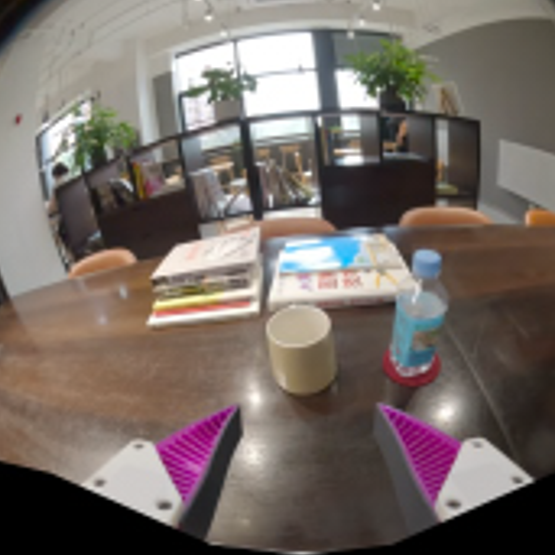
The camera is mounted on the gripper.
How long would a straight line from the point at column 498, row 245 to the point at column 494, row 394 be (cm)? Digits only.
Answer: 57.6
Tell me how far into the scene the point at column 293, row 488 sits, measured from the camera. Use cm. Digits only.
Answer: 24.1
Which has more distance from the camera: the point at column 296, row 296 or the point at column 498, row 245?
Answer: point at column 498, row 245
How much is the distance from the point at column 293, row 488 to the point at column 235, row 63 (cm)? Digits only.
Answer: 650.0
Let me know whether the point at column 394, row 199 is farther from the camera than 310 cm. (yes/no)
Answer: No
